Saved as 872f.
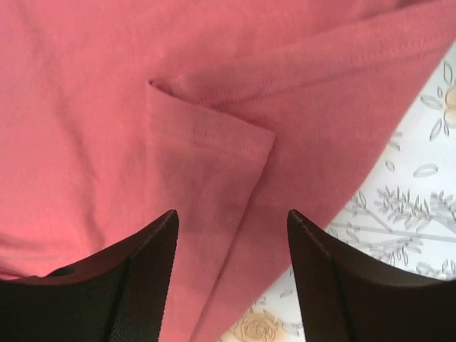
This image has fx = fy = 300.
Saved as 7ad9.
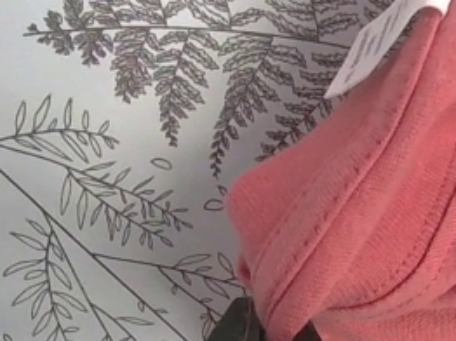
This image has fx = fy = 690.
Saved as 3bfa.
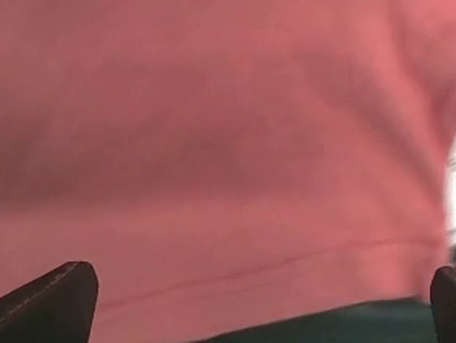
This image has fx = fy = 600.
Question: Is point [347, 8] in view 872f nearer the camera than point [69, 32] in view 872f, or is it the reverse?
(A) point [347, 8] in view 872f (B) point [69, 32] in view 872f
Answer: A

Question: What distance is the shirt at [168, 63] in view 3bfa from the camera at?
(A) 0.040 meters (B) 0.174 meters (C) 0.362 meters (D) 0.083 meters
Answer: B

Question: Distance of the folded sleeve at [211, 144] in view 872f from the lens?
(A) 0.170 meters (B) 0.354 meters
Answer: A

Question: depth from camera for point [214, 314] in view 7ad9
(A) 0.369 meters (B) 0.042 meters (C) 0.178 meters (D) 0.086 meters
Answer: C

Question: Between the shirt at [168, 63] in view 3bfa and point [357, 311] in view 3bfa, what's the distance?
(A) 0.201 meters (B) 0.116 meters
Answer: B

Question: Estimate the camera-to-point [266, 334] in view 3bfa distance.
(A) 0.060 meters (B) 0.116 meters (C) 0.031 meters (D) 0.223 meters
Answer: D

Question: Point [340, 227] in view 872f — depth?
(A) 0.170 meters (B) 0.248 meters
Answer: A

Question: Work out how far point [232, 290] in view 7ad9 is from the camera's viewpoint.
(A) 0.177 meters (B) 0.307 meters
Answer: A

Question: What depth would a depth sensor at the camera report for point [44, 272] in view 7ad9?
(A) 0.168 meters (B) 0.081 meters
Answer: A

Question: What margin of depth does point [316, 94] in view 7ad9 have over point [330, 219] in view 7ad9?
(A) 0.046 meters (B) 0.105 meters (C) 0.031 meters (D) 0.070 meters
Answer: A

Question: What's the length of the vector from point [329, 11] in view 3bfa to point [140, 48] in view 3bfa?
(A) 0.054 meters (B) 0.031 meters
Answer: A

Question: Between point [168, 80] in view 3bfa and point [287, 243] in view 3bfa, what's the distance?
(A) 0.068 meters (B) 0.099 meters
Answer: A

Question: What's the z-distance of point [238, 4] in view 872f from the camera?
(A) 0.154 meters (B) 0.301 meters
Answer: A

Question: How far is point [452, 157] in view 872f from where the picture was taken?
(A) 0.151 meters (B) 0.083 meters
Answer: A

